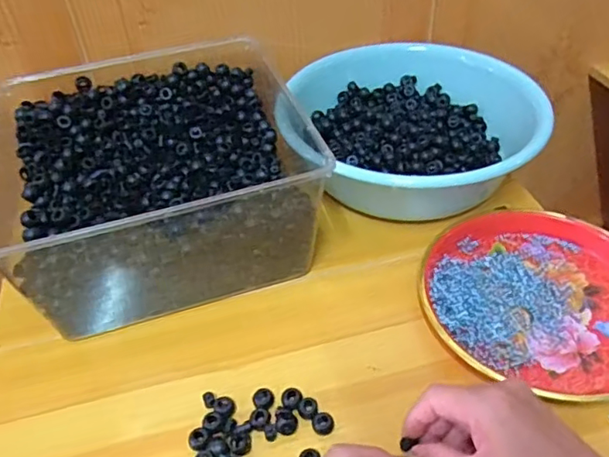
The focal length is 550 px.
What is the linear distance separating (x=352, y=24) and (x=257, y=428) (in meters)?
0.484

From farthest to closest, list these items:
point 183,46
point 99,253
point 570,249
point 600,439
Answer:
point 183,46 > point 570,249 > point 99,253 > point 600,439

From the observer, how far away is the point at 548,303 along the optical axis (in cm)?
51.6

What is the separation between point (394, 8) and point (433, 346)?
1.382ft

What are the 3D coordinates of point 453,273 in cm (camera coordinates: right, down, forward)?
(14.4, 4.3, 53.5)

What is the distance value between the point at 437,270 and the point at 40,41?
0.481 meters

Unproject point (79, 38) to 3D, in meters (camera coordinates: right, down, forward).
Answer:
(-0.245, -0.207, 0.599)

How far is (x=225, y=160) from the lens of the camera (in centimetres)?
61.3

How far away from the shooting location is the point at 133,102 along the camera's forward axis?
606 millimetres

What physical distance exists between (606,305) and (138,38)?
553 millimetres

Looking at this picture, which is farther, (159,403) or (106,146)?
(106,146)

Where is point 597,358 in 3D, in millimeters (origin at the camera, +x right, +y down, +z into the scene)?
(253, 112, 479)

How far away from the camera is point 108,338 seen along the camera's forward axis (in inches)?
22.12

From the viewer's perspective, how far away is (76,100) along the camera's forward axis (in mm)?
592

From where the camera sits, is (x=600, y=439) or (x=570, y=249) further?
(x=570, y=249)

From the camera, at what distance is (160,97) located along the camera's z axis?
61.5 centimetres

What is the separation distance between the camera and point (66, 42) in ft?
1.963

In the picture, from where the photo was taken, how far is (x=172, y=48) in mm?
620

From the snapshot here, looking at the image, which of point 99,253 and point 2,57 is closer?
point 99,253

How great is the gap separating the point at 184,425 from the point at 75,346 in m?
0.158

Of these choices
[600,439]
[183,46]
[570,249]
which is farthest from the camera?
[183,46]

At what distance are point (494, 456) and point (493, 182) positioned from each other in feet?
1.127

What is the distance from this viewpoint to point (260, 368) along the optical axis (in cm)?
49.5
